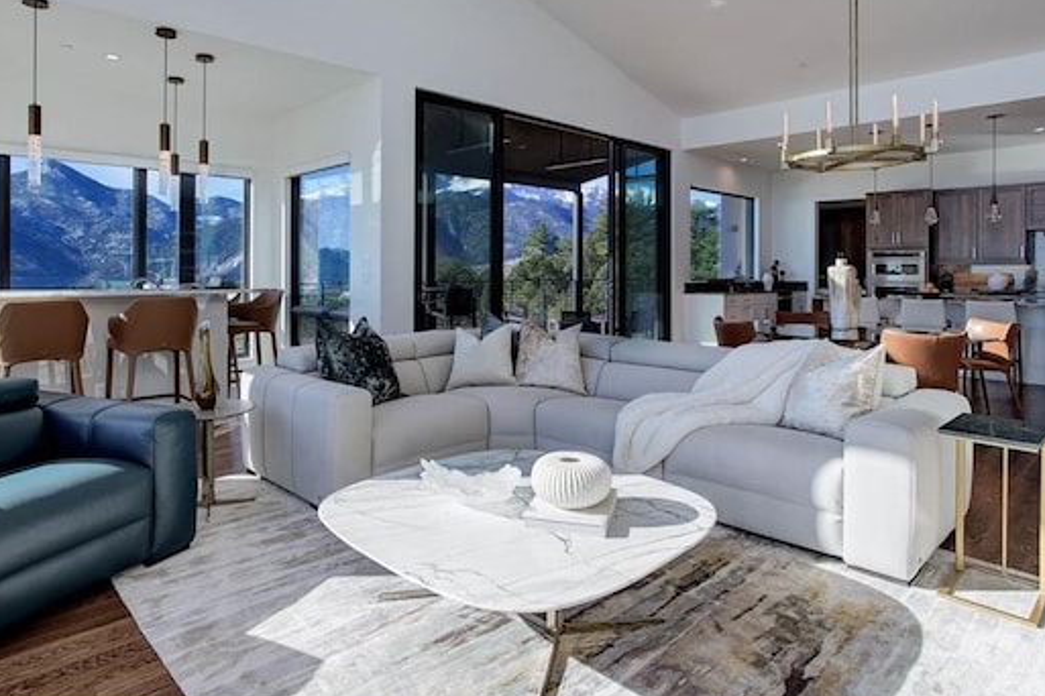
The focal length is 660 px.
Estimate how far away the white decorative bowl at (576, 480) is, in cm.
203.9
